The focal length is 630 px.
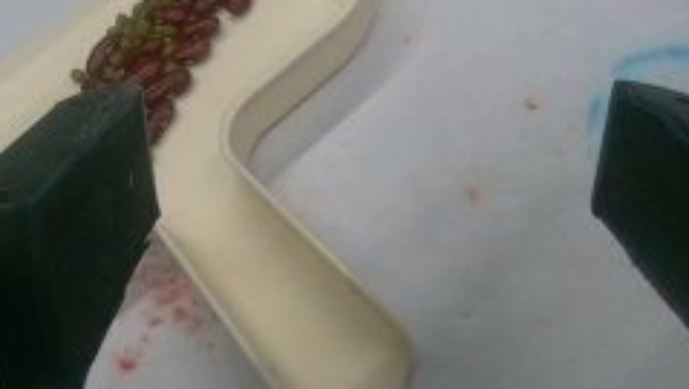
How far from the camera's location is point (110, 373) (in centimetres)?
15.5

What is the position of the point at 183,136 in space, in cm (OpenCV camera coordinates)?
(-4.7, -1.7, 18.3)

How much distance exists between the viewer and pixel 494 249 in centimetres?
14.6

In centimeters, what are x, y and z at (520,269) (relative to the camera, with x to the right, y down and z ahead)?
(4.0, 1.7, 14.2)

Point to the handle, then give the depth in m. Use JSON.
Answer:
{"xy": [292, 303], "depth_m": 0.151}

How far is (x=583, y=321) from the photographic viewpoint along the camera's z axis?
13.4 cm

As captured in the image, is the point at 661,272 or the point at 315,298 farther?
the point at 315,298

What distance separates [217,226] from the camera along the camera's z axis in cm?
16.6

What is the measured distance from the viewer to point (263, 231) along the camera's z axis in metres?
0.162

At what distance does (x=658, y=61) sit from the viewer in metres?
0.157

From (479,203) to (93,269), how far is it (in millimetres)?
94

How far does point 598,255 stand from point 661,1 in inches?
2.99

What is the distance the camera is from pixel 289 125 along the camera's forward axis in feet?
0.577

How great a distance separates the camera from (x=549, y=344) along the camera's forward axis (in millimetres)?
133

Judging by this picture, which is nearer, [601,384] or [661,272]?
[661,272]

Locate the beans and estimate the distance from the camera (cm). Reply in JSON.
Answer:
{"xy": [180, 33], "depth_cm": 20.0}

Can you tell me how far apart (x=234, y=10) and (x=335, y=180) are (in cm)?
7.3

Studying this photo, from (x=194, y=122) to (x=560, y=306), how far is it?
0.113 m

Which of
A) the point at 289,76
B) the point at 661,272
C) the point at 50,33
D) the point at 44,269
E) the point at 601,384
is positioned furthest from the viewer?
the point at 50,33
